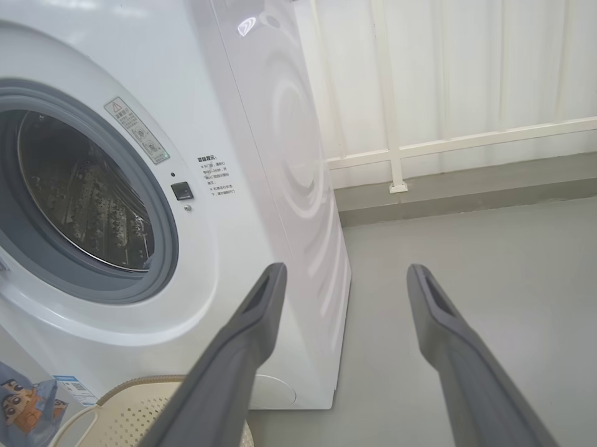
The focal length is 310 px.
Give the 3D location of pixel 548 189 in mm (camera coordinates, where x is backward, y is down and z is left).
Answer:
(-988, -126, -886)

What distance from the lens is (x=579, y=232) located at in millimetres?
811

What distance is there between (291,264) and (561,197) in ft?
3.61

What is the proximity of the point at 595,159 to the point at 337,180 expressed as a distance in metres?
1.04

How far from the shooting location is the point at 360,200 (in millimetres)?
1268

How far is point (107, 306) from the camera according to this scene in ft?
1.79

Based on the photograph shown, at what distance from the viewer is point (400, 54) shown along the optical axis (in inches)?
43.51

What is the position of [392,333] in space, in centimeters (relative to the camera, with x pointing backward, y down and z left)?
(-68.4, 26.0, -21.8)

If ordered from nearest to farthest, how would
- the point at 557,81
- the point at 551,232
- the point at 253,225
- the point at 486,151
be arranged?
1. the point at 253,225
2. the point at 551,232
3. the point at 557,81
4. the point at 486,151

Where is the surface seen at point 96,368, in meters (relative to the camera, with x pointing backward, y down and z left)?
(-0.615, 0.285, 0.397)

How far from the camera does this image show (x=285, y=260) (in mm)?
428

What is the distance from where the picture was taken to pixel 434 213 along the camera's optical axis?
1.14m

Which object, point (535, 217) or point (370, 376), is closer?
point (370, 376)

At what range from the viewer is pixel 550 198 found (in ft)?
3.26

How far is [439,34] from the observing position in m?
1.04

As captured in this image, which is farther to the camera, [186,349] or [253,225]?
[186,349]

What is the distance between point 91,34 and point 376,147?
1093mm

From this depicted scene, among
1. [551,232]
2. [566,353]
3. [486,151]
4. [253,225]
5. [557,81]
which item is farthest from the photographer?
[486,151]

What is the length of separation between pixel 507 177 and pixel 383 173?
49.3cm

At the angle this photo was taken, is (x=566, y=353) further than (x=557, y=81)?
No

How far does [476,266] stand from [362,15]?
0.94 meters

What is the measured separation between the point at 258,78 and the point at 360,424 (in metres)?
0.59

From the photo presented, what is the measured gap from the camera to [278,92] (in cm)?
50.0
